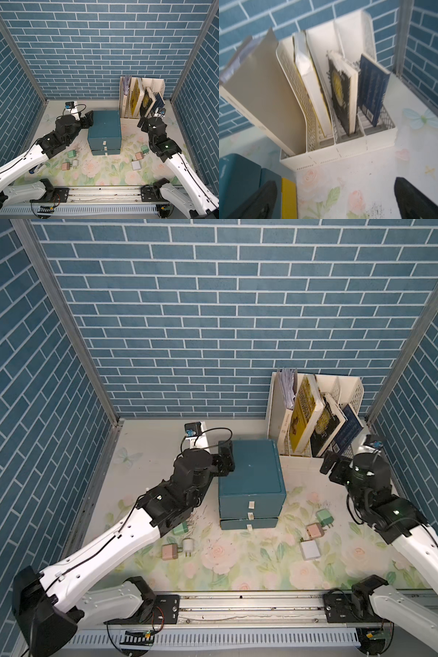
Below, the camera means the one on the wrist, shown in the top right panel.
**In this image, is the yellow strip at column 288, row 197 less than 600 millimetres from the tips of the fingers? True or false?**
True

